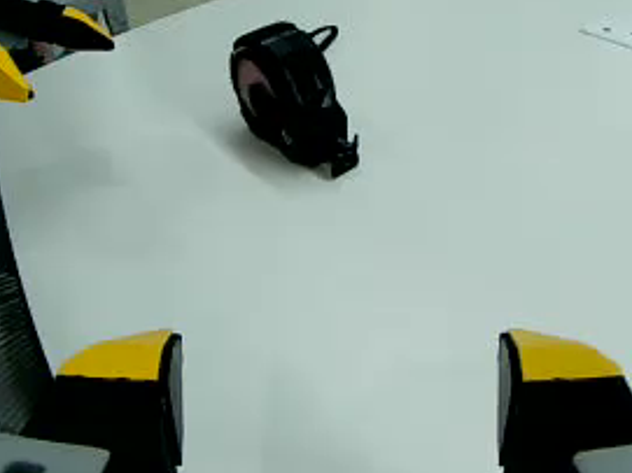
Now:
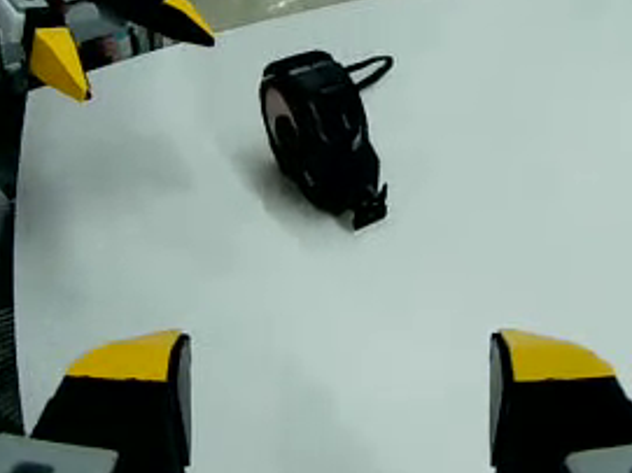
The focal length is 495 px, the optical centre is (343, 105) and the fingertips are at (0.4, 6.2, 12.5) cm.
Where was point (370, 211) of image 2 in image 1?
[345, 161]
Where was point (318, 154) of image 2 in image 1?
[293, 115]
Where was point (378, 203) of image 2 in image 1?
[352, 153]
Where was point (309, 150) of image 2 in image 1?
[284, 112]
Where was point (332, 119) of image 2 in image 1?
[305, 82]
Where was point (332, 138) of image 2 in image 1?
[305, 98]
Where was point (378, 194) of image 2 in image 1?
[350, 145]
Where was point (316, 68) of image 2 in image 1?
[284, 37]
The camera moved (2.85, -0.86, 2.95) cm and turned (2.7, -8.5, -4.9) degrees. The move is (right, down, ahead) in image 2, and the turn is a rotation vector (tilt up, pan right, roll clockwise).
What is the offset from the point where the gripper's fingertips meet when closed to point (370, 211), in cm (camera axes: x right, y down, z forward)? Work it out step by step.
Match in image 1: (345, 161)
Lens distortion: small
With the camera's turn undone = (345, 161) rotated by (-2.7, 8.5, 4.9) degrees = (413, 189)
Disparity in x = 413 − 370 = 43 px
Pixels from centre = 413 − 343 = 70 px
Depth = (focal length × move right − pixels from centre × move ahead) / disparity = (495 × 2.85 − 70 × 2.95) / 43 = (1410.75 − 206.5) / 43 = 1204.25 / 43 = 28.0 cm
Right of the camera = (x − centre x) × depth / focal length = (370 − 343) × 28.0 / 495 = 1.5 cm
Down from the camera = (y − centre y) × depth / focal length = (211 − 105) × 28.0 / 495 = 6.0 cm
From the fingertips = (right, down, depth) − fingertips = (1.5, 6.0, 28.0) − (0.4, 6.2, 12.5) = (1.1, -0.2, 15.5) cm
Between the fingers? no
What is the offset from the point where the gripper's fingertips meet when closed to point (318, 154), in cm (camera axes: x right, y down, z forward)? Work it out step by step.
Match in image 1: (293, 115)
Lens distortion: small
With the camera's turn undone = (293, 115) rotated by (-2.7, 8.5, 4.9) degrees = (365, 137)
Disparity in x = 365 − 318 = 47 px
Pixels from centre = 365 − 343 = 22 px
Depth = (focal length × move right − pixels from centre × move ahead) / disparity = (495 × 2.85 − 22 × 2.95) / 47 = (1410.75 − 64.9) / 47 = 1345.85 / 47 = 28.6 cm
Right of the camera = (x − centre x) × depth / focal length = (318 − 343) × 28.6 / 495 = -1.4 cm
Down from the camera = (y − centre y) × depth / focal length = (154 − 105) × 28.6 / 495 = 2.8 cm
From the fingertips = (right, down, depth) − fingertips = (-1.4, 2.8, 28.6) − (0.4, 6.2, 12.5) = (-1.8, -3.4, 16.1) cm
Between the fingers? no
